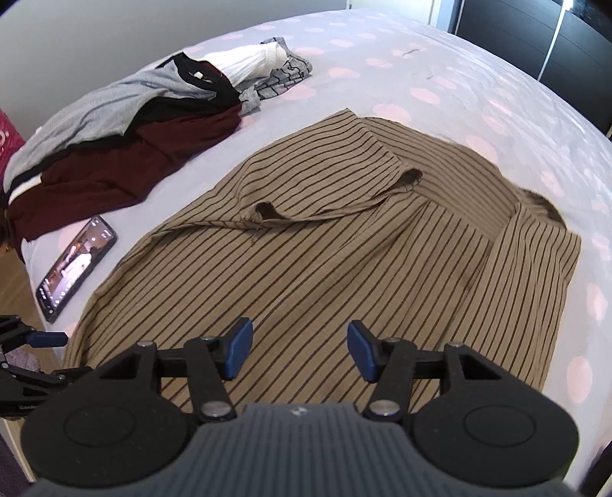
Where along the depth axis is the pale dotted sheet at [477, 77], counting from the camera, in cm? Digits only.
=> 62.8
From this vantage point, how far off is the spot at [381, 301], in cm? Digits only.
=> 25.7
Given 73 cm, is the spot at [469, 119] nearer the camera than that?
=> yes
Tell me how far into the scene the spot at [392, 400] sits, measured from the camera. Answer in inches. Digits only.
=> 2.4
